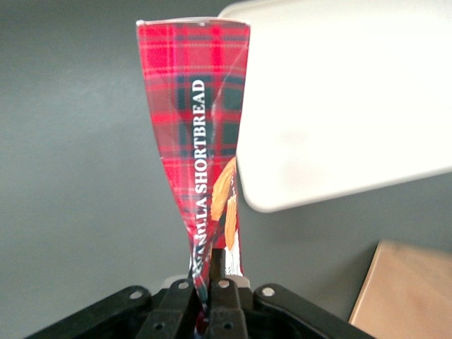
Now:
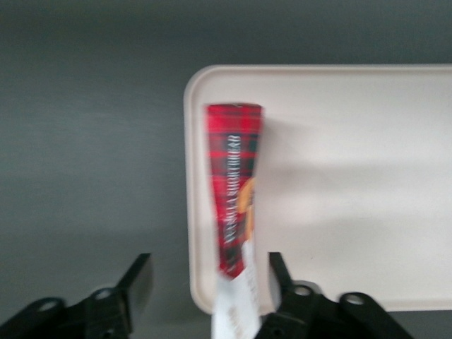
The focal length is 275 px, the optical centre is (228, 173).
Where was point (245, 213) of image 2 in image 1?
moved
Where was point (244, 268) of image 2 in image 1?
moved
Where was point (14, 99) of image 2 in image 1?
[71, 69]
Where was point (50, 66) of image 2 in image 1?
[93, 33]
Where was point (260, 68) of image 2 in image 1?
out of view
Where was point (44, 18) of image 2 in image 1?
out of view
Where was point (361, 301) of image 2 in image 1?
on the gripper
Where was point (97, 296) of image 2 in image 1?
on the gripper
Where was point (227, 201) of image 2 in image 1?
moved
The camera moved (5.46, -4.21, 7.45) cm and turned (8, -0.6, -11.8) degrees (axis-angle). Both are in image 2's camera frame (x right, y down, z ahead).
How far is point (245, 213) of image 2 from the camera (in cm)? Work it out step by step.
In image 1: it moved, so can't triangulate
Estimated depth ≈ 19.4 cm
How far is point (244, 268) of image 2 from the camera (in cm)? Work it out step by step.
In image 1: it moved, so can't triangulate
Estimated depth ≈ 20.3 cm
